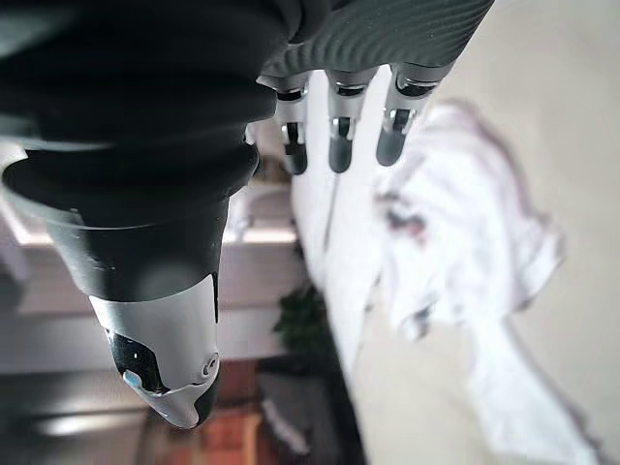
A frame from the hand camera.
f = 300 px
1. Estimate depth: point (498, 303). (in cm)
36.2 centimeters
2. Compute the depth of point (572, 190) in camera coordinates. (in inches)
11.2 inches
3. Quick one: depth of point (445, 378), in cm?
47.7 centimeters
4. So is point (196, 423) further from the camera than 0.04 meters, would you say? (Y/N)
Y
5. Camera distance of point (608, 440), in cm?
29.9 centimeters
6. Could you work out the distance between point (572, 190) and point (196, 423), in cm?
36.3 centimeters
